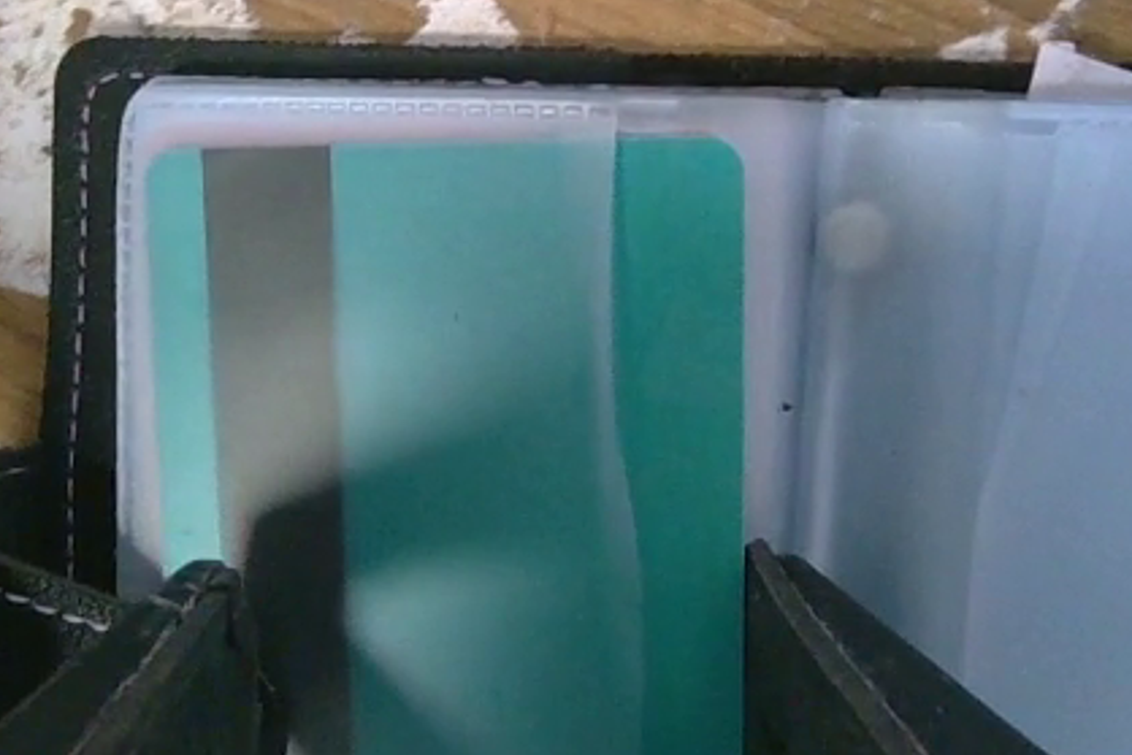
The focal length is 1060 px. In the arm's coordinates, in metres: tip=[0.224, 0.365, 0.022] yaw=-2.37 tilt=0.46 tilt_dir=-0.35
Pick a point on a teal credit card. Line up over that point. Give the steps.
Teal credit card: pixel (513, 434)
Where the gripper would land: (494, 619)
Error right in the image: about 0.003 m
Error up in the image: about 0.018 m
Image right, in the arm's axes = (cos(yaw), sin(yaw)) = (cos(-2.37), sin(-2.37)) = (-0.717, -0.697)
Image up, in the arm's axes = (-sin(yaw), cos(yaw)) = (0.697, -0.717)
Move = error right * image right + error up * image up = 0.003 * (-0.717, -0.697) + 0.018 * (0.697, -0.717) = (0.010, -0.015) m
New position = tip + move = (0.224, 0.365) + (0.010, -0.015) = (0.234, 0.350) m
Length of the move = sqrt(0.010^2 + (-0.015)^2) = 0.018 m
Already lined up (within 0.02 m)? 0.018 < 0.02, so yes
